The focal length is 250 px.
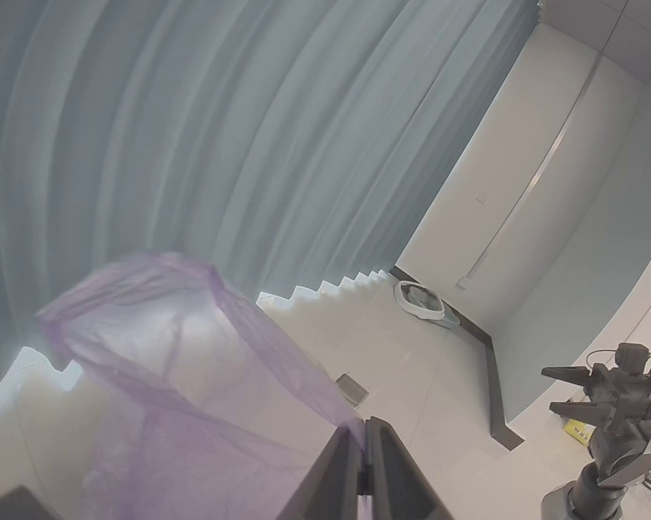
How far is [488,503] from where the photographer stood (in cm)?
46.5

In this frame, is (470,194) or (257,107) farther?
(470,194)

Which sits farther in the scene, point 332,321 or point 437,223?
point 437,223

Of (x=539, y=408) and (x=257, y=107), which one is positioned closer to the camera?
(x=257, y=107)

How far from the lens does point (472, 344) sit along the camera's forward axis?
163.6 cm

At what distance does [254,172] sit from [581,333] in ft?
4.474

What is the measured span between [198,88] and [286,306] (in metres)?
0.861

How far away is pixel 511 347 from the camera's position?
4.251 feet

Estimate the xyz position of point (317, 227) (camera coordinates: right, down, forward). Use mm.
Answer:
(-31, -125, 967)

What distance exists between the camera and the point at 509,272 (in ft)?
5.583

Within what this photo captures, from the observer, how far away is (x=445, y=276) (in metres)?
1.985

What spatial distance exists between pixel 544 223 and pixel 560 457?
1.696 meters

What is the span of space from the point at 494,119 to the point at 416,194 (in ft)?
3.657

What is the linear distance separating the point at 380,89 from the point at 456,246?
1.560m

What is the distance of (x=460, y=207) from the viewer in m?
1.894

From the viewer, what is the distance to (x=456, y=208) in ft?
6.276

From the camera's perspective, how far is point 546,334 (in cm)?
98.5

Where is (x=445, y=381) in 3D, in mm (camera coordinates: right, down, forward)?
(595, 604, 1058)

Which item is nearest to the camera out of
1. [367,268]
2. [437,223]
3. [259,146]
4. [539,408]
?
[259,146]

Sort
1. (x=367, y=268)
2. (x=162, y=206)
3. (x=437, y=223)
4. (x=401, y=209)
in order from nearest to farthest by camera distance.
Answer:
(x=162, y=206) → (x=401, y=209) → (x=367, y=268) → (x=437, y=223)

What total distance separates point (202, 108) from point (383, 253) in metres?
1.480

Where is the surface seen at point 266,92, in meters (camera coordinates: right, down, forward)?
(-0.140, -0.378, 0.513)

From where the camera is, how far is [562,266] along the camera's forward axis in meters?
1.299
